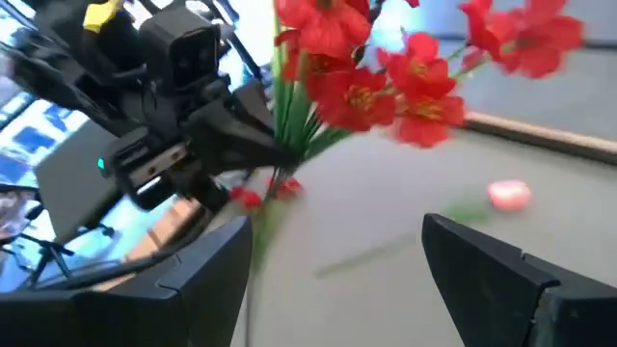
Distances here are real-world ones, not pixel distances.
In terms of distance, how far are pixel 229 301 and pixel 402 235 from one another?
452 mm

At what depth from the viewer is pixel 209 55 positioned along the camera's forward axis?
243 mm

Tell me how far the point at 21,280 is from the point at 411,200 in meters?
3.18

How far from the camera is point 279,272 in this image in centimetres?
55.7

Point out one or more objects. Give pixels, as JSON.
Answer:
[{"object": "red blossoms", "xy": [387, 78]}]

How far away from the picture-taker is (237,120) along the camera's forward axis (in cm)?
24.1

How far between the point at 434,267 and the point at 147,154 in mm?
196

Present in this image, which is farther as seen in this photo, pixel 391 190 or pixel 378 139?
pixel 378 139

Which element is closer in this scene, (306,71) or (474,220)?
(306,71)

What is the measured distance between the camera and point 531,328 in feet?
0.20

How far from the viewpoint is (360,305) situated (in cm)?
46.6

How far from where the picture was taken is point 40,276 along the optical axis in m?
2.38

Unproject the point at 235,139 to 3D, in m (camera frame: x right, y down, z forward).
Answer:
(-0.058, -0.025, 0.229)

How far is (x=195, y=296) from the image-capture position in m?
0.06

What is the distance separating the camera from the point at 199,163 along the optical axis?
242mm

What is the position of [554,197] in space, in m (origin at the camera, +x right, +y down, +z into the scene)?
(0.338, 0.033, 0.437)

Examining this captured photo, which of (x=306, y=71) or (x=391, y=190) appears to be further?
(x=391, y=190)

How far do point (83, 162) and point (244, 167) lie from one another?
107.8cm
